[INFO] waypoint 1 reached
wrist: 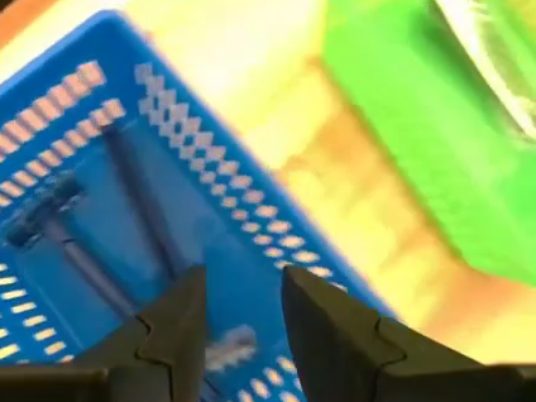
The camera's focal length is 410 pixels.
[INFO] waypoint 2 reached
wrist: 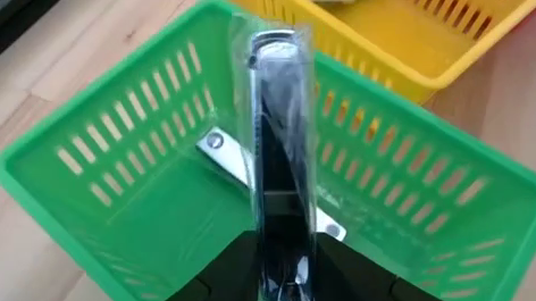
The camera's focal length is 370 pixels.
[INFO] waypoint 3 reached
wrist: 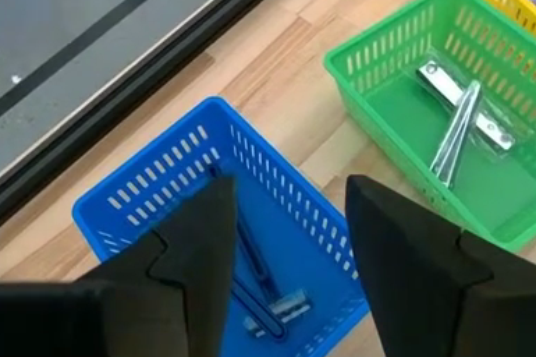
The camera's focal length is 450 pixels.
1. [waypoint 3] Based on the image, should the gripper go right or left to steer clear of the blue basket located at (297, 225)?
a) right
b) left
b
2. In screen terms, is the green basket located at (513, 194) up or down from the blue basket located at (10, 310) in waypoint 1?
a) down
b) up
b
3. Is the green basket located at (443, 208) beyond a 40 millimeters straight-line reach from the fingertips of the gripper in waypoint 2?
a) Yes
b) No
a
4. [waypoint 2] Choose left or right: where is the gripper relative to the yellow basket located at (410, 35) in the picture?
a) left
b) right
a
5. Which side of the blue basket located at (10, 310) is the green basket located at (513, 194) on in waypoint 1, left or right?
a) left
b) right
b
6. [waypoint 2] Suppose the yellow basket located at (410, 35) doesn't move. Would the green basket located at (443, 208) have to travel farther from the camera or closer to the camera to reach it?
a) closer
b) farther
b
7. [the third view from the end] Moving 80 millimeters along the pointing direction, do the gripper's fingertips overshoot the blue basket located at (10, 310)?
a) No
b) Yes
b
